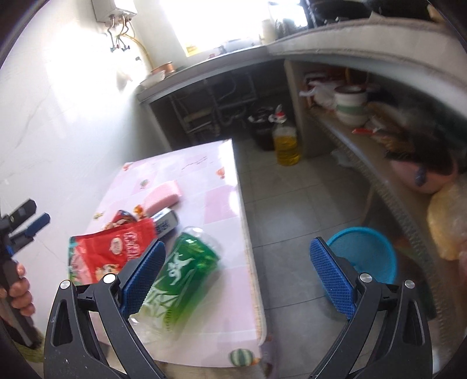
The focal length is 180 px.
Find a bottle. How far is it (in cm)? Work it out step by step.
Location: (284, 132)
Endpoints: (272, 137), (297, 133)
Span in the image = sqrt((297 - 272)**2 + (137 - 133)**2) = 25 px
Real span ~ 15.1 cm
Distance = focal length * real span / span in the image = 180 * 15.1 / 25 = 108.7 cm
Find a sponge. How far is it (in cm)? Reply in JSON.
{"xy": [166, 195], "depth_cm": 38.2}
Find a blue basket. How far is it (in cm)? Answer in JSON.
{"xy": [365, 247], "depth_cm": 44.7}
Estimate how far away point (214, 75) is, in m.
0.969
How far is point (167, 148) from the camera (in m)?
1.298
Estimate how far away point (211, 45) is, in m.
1.191
